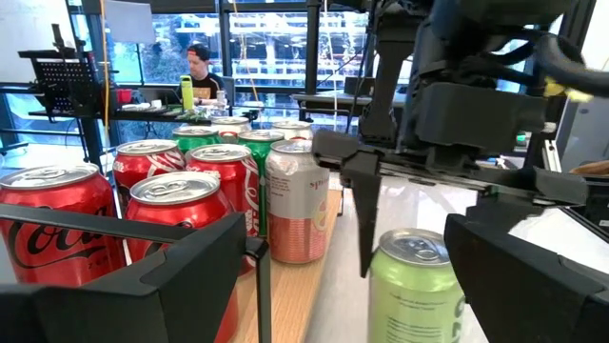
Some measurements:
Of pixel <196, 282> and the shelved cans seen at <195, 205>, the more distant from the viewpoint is the shelved cans seen at <195, 205>.
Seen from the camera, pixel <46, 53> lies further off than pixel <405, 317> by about 2535 millimeters.
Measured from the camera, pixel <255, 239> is 118 millimeters away.
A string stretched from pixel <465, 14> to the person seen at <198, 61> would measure 2831 millimeters.
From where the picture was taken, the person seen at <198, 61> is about 2657 millimeters away.
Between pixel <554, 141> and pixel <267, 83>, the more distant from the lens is pixel <267, 83>.
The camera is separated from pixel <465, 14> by 175 millimeters.
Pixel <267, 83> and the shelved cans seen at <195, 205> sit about 3153 millimeters from each other.
